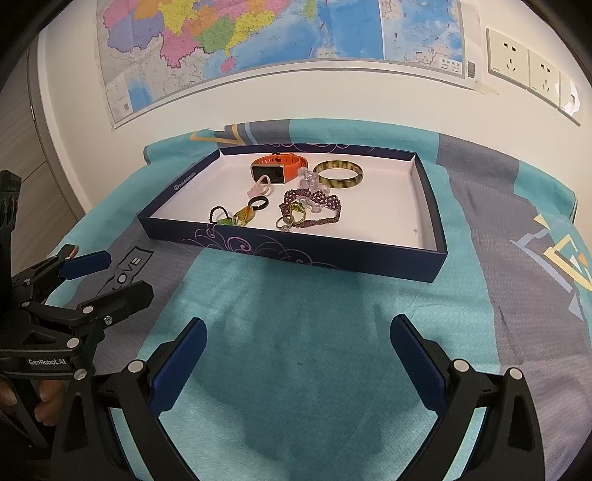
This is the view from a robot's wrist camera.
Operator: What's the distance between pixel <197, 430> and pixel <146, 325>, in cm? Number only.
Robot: 9.5
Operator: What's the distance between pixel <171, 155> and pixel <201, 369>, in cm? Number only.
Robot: 52.4
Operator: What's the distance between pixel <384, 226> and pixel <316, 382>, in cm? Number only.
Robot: 14.4
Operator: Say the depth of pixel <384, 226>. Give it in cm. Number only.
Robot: 19.4
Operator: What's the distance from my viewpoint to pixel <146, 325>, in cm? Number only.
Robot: 14.7
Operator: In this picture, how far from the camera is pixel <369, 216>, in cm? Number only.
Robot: 20.7
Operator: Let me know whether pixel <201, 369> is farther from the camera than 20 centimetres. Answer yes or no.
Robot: No
